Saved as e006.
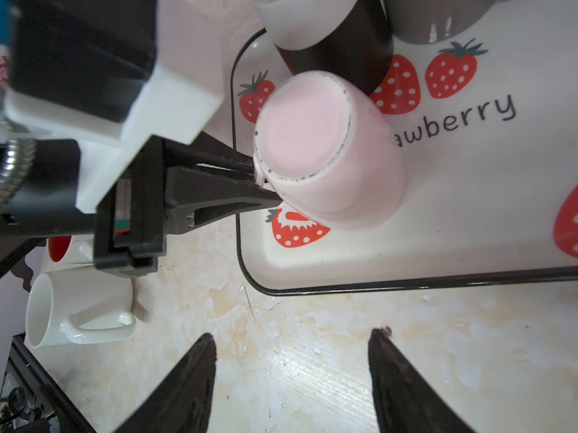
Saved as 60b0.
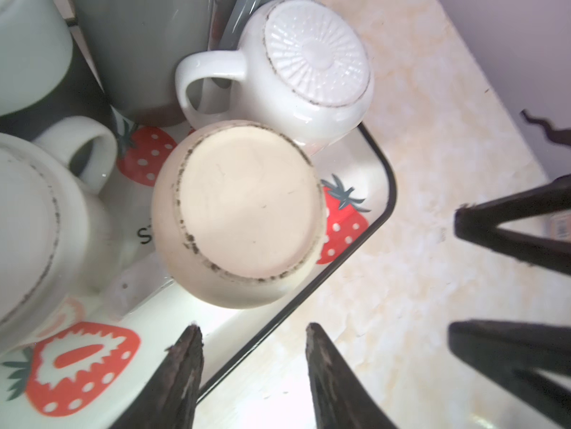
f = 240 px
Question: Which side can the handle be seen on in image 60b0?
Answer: Left.

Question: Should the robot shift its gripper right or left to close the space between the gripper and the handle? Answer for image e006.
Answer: Left.

